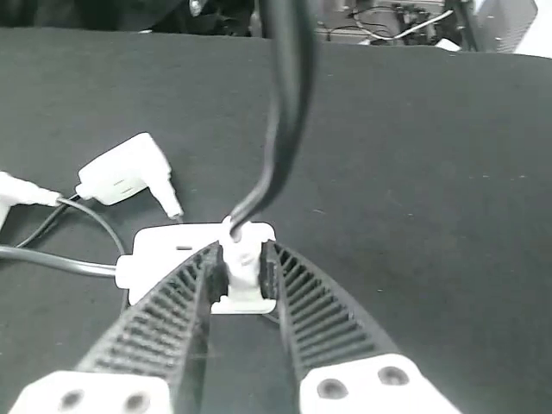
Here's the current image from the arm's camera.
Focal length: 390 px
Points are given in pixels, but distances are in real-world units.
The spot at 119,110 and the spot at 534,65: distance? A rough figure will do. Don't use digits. three hundred thirty-four millimetres
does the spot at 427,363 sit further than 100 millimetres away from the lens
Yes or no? yes
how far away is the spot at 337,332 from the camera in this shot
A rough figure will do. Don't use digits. ninety-one millimetres
